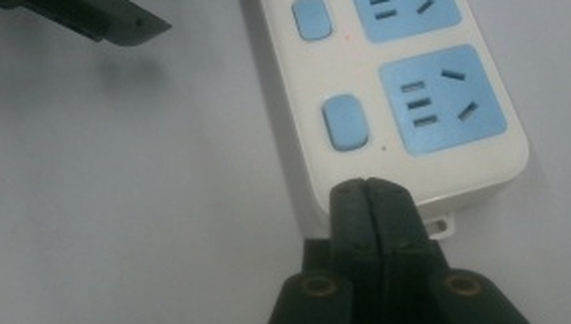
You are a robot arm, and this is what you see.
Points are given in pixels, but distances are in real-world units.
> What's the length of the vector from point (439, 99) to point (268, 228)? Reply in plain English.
Point (439, 99) and point (268, 228) are 7.6 centimetres apart.
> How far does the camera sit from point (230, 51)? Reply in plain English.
The depth at point (230, 51) is 19.1 centimetres.
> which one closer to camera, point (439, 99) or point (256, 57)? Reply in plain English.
Comparing point (439, 99) with point (256, 57), the nearer to the camera is point (439, 99).
